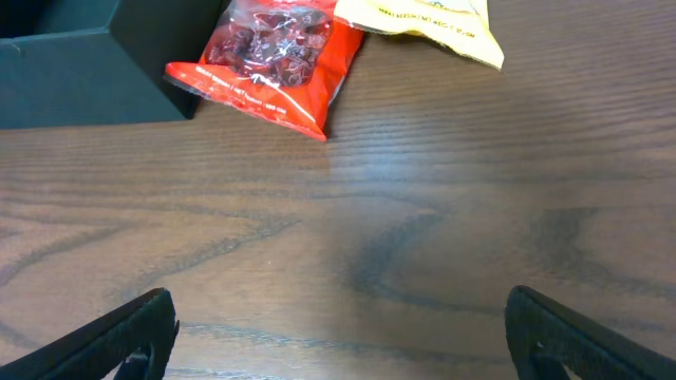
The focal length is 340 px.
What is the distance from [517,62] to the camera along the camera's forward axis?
0.220 m

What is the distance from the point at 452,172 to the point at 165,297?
0.158 meters

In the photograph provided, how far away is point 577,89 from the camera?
0.671 ft

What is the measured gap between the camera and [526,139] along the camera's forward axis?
0.644ft

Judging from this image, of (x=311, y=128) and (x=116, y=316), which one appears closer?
(x=116, y=316)

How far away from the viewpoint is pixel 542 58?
0.218 m

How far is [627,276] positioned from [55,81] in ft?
1.103

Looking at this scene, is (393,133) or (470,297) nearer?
(470,297)

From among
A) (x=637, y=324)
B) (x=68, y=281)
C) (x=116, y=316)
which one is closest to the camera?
(x=116, y=316)

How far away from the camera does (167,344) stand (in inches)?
3.68

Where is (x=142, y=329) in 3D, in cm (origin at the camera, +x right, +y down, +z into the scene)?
(-4.7, 3.4, 8.2)

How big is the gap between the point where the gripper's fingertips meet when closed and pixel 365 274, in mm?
87

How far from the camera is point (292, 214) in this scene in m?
0.201

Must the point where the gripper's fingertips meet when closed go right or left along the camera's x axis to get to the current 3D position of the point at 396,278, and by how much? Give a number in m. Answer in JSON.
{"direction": "right", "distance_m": 0.032}

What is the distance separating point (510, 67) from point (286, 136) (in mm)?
152

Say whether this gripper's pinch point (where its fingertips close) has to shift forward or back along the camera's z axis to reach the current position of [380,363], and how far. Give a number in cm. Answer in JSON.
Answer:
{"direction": "forward", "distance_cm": 6.7}

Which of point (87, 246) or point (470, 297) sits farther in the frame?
point (87, 246)

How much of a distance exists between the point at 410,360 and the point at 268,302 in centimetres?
7.7

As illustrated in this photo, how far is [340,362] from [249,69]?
171 mm

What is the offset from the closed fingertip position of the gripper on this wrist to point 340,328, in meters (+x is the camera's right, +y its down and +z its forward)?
(0.003, 0.035, 0.076)

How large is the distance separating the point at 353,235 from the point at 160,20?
0.590ft

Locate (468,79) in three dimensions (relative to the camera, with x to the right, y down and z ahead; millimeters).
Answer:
(86, -70, 221)

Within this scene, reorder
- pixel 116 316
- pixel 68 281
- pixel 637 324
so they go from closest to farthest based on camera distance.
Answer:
pixel 116 316 < pixel 637 324 < pixel 68 281

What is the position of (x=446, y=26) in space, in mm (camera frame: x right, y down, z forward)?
(68, -99, 209)

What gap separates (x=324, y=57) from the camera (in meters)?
0.213

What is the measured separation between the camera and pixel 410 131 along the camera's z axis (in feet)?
0.694

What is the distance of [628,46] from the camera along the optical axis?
21.1cm
